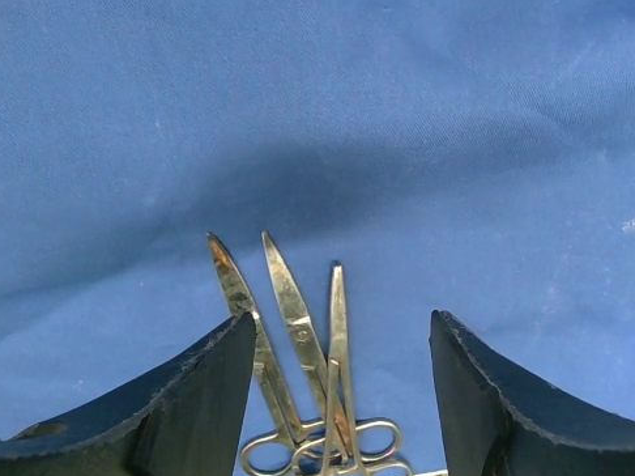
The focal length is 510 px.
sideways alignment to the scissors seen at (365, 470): right by 0.2 inches
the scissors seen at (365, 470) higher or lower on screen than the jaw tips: lower
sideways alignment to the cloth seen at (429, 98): right by 1.0 inches
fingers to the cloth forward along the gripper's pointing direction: 2.2 inches
